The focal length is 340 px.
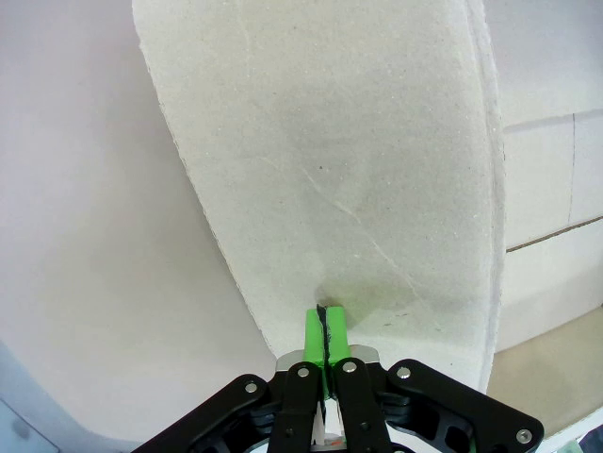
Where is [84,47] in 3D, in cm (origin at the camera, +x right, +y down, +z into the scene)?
(-12.8, -10.9, 15.4)

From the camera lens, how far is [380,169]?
10.4 cm

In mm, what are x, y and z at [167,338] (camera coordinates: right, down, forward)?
(-112, 91, 265)

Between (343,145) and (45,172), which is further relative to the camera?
(45,172)

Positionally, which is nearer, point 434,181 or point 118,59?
point 434,181

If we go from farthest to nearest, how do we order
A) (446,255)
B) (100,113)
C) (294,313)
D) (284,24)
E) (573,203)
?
(573,203), (100,113), (294,313), (446,255), (284,24)

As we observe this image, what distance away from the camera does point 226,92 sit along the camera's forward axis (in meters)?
0.102

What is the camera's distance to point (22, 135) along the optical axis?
0.177 meters

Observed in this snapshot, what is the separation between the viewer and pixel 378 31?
8.1cm

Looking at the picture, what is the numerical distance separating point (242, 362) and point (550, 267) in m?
0.276

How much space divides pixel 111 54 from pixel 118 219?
0.356 feet

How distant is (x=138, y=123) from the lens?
0.588ft

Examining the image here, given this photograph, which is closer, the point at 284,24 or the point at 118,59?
the point at 284,24

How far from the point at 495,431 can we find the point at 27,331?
408 millimetres

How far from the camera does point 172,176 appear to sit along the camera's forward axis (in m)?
0.196

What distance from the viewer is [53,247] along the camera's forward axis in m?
0.222

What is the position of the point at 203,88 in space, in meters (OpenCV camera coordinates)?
(-0.032, -0.047, 0.103)

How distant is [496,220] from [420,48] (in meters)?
0.061

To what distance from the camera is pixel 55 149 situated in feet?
0.604

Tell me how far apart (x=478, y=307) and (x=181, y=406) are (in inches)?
12.61

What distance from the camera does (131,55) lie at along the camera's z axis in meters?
0.159

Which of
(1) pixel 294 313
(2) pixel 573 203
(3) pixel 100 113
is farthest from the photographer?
(2) pixel 573 203
